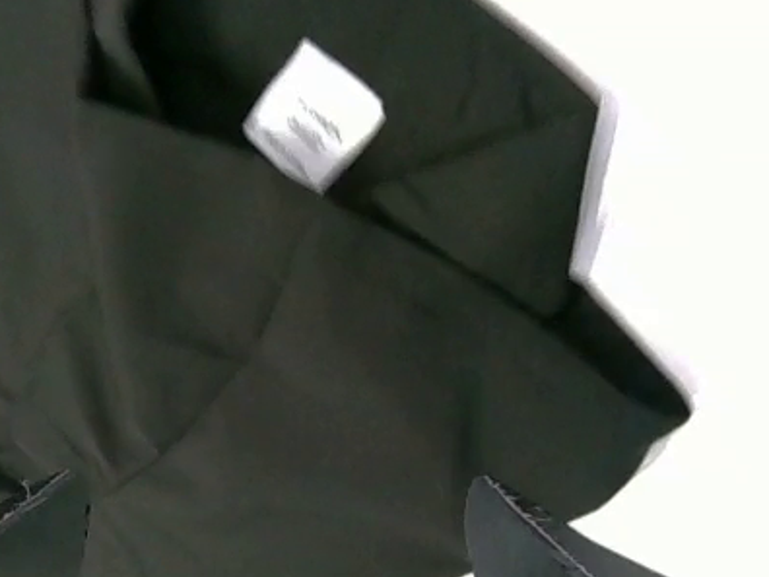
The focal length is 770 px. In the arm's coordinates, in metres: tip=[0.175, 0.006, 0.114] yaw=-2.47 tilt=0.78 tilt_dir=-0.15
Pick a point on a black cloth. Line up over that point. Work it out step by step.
Black cloth: at (16, 261)
Where the gripper would land: (468, 372)
Error right in the image: about -0.200 m
Error up in the image: about 0.016 m
Image right, in the arm's axes = (cos(yaw), sin(yaw)) = (cos(-2.47), sin(-2.47)) = (-0.783, -0.622)
Image up, in the arm's axes = (-sin(yaw), cos(yaw)) = (0.622, -0.783)
Move = error right * image right + error up * image up = -0.200 * (-0.783, -0.622) + 0.016 * (0.622, -0.783) = (0.167, 0.112) m
New position = tip + move = (0.175, 0.006) + (0.167, 0.112) = (0.342, 0.118) m
Distance to move = sqrt(0.167^2 + 0.112^2) = 0.201 m
Lined up already (within 0.02 m)? 0.201 >= 0.02, so no
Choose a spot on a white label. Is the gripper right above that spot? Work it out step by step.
White label: at (317, 115)
Where the gripper would land: (468, 372)
Error right in the image: about -0.054 m
Error up in the image: about 0.072 m
Image right, in the arm's axes = (cos(yaw), sin(yaw)) = (cos(-2.47), sin(-2.47)) = (-0.783, -0.622)
Image up, in the arm's axes = (-sin(yaw), cos(yaw)) = (0.622, -0.783)
Move = error right * image right + error up * image up = -0.054 * (-0.783, -0.622) + 0.072 * (0.622, -0.783) = (0.087, -0.023) m
New position = tip + move = (0.175, 0.006) + (0.087, -0.023) = (0.262, -0.017) m
Distance to move = sqrt(0.087^2 + (-0.023)^2) = 0.090 m
Lined up (within 0.02 m)? 0.090 >= 0.02, so no
